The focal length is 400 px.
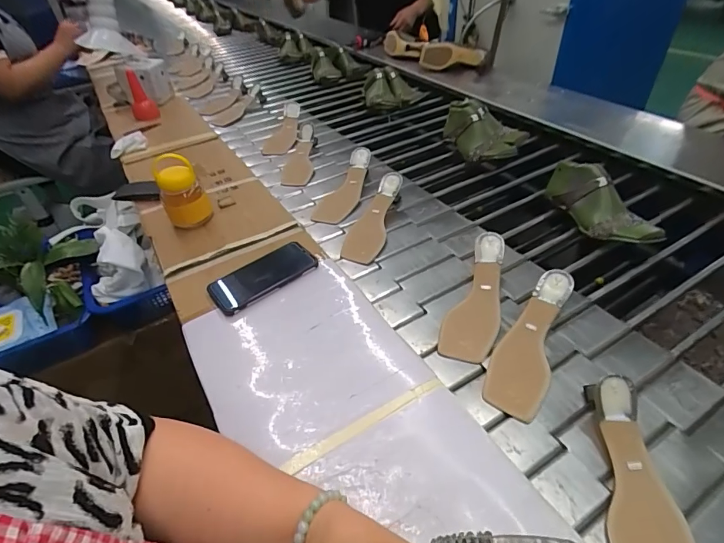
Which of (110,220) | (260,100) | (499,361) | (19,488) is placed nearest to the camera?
(19,488)

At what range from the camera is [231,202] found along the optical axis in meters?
0.81

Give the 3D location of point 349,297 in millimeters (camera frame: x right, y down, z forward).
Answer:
(-19, 38, 602)

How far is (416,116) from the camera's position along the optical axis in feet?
4.04

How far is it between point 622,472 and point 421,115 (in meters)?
1.06

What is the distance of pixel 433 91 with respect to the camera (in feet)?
4.14

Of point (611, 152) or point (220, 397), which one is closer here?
point (220, 397)

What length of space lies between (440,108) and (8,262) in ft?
3.69

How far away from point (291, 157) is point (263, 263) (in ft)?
1.56

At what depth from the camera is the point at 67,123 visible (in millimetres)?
1391

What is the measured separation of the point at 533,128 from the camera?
1037mm

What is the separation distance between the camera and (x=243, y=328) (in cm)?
56.7

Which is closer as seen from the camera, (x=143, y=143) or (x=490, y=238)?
(x=490, y=238)

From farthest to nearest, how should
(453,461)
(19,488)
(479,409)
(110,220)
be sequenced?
(110,220) → (479,409) → (453,461) → (19,488)

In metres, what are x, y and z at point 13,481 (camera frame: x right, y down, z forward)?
(-0.165, 0.099, 0.191)

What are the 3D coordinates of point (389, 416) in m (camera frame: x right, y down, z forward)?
(0.031, 0.165, 0.458)

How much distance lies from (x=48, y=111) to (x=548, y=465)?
67.29 inches

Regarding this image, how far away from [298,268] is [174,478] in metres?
0.37

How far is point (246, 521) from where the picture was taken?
28.8cm

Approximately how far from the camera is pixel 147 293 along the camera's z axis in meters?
0.84

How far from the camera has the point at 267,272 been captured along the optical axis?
638 mm

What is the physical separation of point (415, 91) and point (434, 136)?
25.0cm

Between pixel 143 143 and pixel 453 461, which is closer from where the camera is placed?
pixel 453 461
